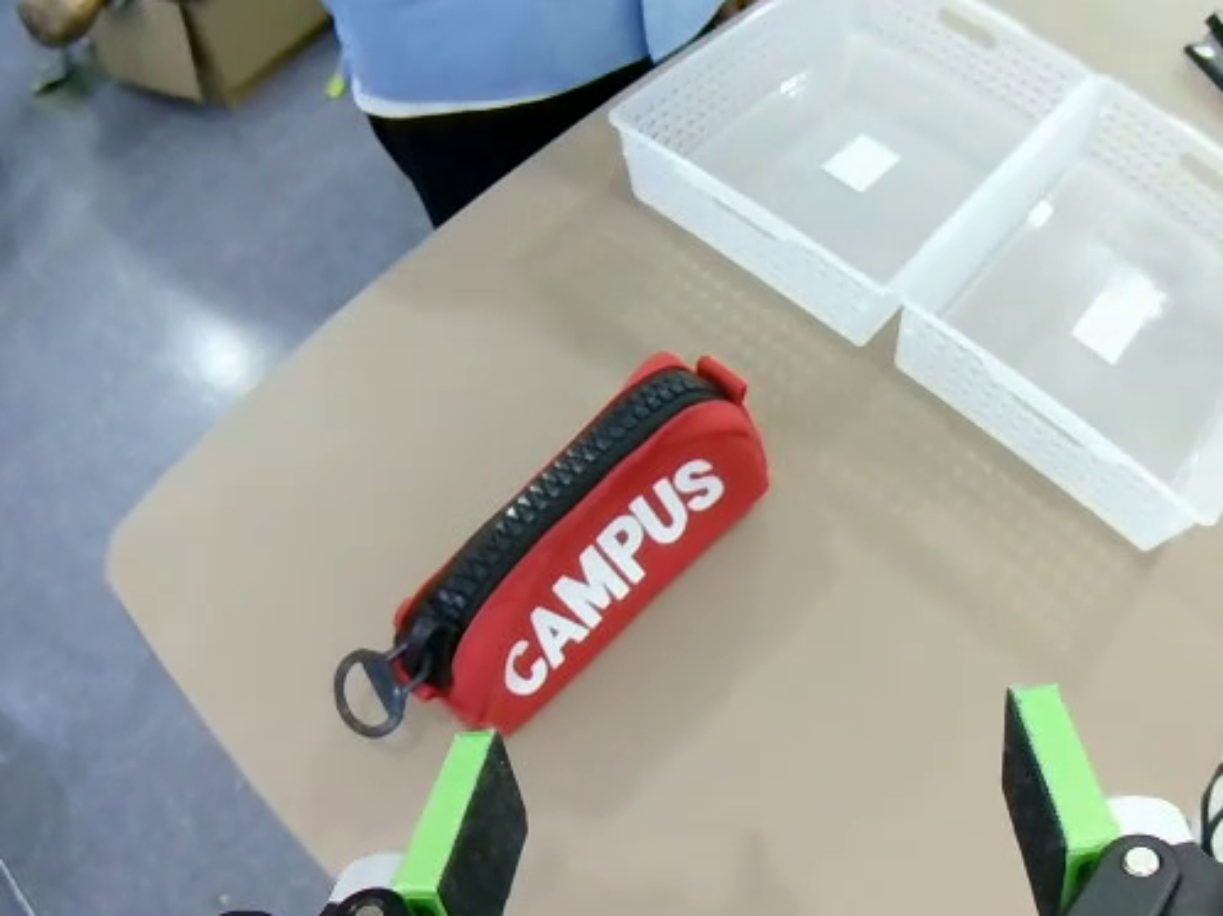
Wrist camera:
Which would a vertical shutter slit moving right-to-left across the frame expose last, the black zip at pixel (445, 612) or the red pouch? the black zip
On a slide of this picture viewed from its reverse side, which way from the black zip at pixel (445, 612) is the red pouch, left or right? left
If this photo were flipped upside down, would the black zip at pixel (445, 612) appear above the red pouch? yes
